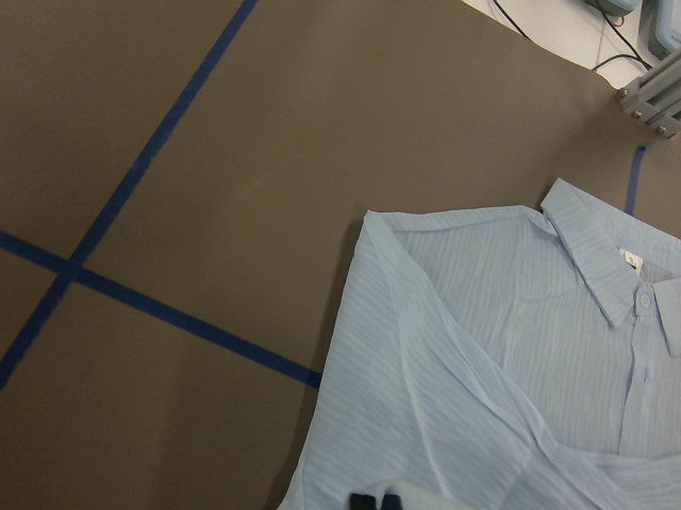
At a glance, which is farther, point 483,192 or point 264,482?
point 483,192

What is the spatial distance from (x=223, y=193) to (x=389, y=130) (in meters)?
0.15

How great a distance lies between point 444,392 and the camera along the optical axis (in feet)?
1.16

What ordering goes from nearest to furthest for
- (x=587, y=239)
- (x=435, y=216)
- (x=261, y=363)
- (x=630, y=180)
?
(x=261, y=363) → (x=435, y=216) → (x=587, y=239) → (x=630, y=180)

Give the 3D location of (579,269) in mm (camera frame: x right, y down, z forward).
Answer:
(207, 10, 430)

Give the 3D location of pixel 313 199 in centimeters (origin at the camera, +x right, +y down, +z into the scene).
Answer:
(-2.1, -4.5, 37.7)

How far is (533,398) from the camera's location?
1.223ft

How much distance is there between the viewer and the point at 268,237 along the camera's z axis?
35.6 centimetres

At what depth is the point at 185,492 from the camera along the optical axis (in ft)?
0.95

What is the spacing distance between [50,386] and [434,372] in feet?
0.81

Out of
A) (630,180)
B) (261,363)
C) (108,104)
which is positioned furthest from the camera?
(630,180)

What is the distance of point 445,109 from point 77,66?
0.30m

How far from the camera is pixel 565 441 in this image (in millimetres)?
368

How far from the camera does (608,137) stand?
1.624 feet

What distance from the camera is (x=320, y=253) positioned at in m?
0.36

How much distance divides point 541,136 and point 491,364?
23.2cm

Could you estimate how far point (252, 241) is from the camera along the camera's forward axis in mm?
351

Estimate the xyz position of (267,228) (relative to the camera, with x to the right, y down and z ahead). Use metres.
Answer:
(-0.053, -0.021, 0.358)

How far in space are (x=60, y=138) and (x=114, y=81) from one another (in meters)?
0.06

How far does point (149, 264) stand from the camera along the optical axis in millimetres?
325

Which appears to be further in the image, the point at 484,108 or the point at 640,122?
the point at 640,122

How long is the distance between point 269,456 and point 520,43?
1.497 ft

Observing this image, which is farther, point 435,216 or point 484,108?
point 484,108
